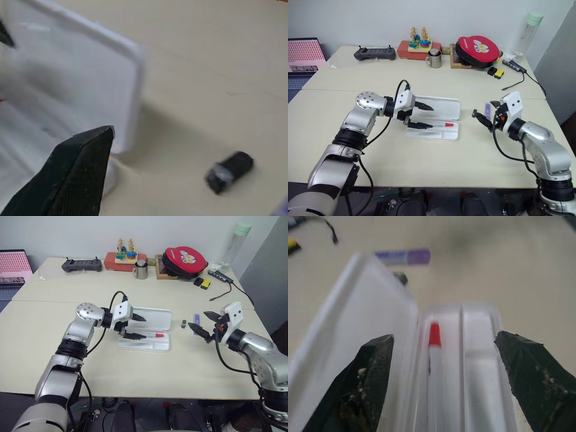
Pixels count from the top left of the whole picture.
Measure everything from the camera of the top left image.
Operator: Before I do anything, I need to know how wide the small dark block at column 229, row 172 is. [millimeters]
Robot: 19 millimeters
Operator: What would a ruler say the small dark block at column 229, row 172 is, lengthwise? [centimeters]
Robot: 4.2 centimeters
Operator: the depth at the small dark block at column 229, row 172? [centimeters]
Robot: 21.8 centimeters
